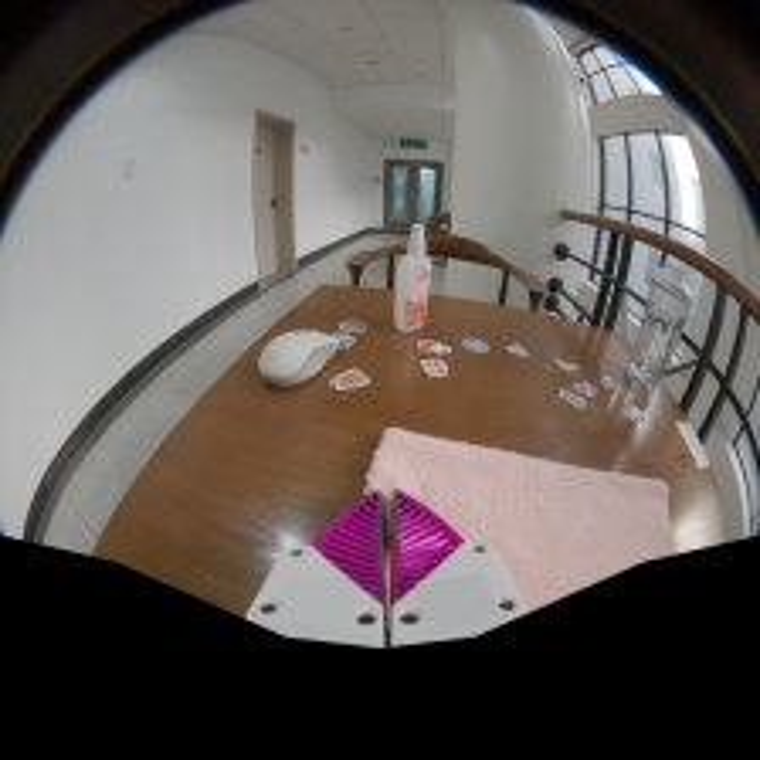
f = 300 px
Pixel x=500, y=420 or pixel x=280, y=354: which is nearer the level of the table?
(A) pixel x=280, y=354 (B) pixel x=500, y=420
(B)

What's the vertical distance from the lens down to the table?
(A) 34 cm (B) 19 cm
(B)

